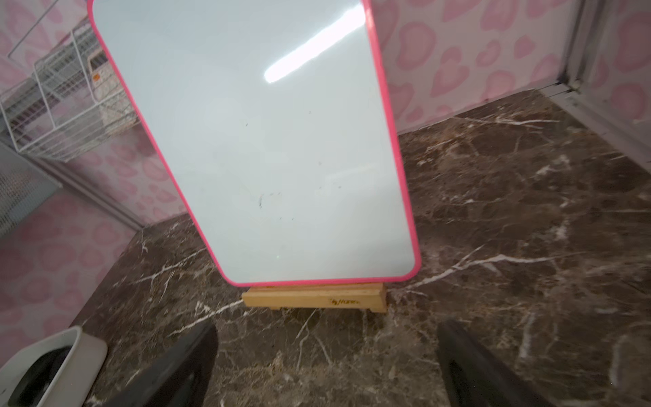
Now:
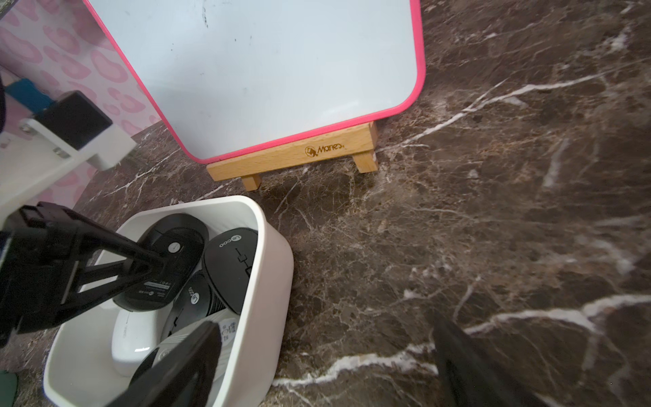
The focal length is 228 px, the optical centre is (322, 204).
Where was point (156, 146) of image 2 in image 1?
[184, 238]
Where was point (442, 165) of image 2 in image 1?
[439, 318]
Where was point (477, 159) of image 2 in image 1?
[466, 318]
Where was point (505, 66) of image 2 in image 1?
[482, 232]
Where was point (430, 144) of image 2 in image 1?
[428, 294]
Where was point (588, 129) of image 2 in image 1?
[547, 308]
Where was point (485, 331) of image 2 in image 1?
out of view
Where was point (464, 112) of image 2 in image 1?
[453, 269]
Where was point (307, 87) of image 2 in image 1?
[331, 253]
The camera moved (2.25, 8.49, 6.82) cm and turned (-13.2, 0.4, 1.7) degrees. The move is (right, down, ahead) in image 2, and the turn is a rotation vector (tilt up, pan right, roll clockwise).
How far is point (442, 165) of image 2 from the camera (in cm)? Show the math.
Same point in image 1: (439, 318)
Lens distortion: small, but non-square pixels can throw off triangulation
Estimated depth ≈ 20.3 cm
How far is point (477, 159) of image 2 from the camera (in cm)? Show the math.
Same point in image 1: (466, 318)
Lens distortion: small, but non-square pixels can throw off triangulation
Estimated depth ≈ 19.2 cm
